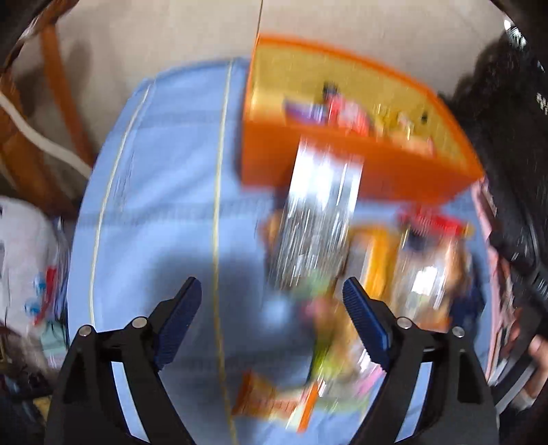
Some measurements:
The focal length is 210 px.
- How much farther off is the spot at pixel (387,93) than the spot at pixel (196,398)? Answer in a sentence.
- It's 0.122 meters farther away.
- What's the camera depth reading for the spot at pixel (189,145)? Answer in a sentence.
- The camera is 0.262 meters from the spot at pixel (189,145).
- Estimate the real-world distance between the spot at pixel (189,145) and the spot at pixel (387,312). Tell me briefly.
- Straight line: 0.290 meters.
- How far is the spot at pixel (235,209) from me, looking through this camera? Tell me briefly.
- Depth: 0.239 meters.
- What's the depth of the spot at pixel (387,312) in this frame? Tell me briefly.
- Around 0.076 meters.
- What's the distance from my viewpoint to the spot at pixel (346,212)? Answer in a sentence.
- It's roughly 0.176 meters from the lens.
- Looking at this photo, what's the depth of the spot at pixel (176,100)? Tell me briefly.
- 0.292 meters, roughly.
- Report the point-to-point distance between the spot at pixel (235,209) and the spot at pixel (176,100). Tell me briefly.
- Looks like 0.240 meters.
